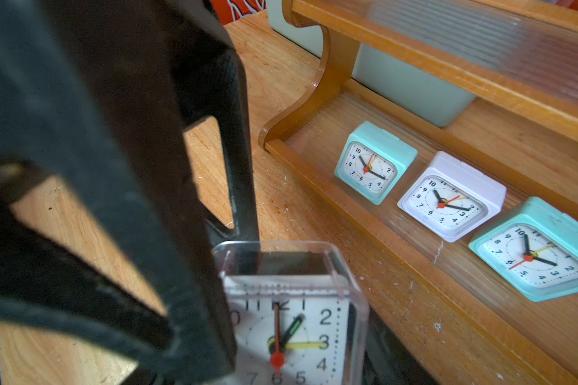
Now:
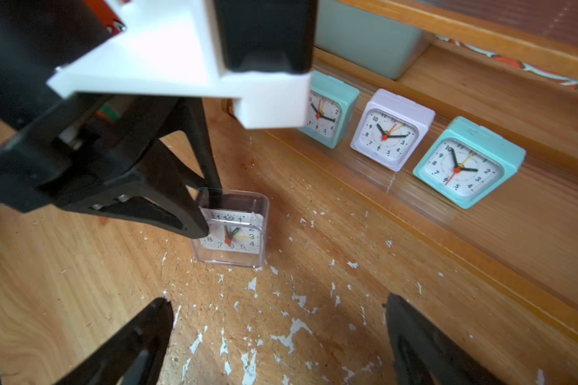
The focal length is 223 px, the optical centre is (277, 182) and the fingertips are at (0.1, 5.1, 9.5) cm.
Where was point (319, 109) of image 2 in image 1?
[368, 163]
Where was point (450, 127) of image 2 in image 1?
[526, 211]
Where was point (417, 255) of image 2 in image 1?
[471, 347]
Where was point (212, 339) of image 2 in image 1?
out of view
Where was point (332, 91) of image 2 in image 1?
[386, 150]
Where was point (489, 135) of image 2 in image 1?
[576, 227]
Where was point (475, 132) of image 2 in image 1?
[558, 221]
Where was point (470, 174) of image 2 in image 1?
[545, 265]
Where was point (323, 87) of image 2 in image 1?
[376, 143]
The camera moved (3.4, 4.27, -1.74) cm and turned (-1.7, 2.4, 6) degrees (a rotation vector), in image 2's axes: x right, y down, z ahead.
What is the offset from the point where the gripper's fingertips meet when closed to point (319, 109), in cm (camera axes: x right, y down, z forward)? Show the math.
Match in image 1: (368, 163)
Lens distortion: small, but non-square pixels can throw off triangulation
Depth by eye ≈ 24.6 cm
Right of the camera ≈ 4.7 cm
Down from the camera ≈ -7.5 cm
From the fingertips = (right, down, depth) - fingertips = (4.7, -7.5, 24.6) - (0.1, 5.1, 9.5) = (4.6, -12.6, 15.1) cm
Between the fingers? no
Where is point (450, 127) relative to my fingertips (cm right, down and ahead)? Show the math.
Match in image 1: (526, 211)
Lens distortion: small
With the camera's turn undone = (526, 211) rotated by (1.7, -2.4, -6) degrees = (507, 179)
Shift in x = 507 - 450 = 57 px
Pixels from centre = 507 - 277 = 230 px
Depth = (focal length * move right - pixels from centre * move ahead) / shift = (223 * 3.4 - 230 * (-1.74)) / 57 = (758.2 - (-400.2)) / 57 = 1158.4 / 57 = 20.3 cm
Right of the camera ≈ 15.9 cm
Down from the camera ≈ -4.7 cm
From the fingertips = (right, down, depth) - fingertips = (15.9, -4.7, 20.3) - (0.1, 5.1, 9.5) = (15.8, -9.8, 10.8) cm
Between the fingers? no
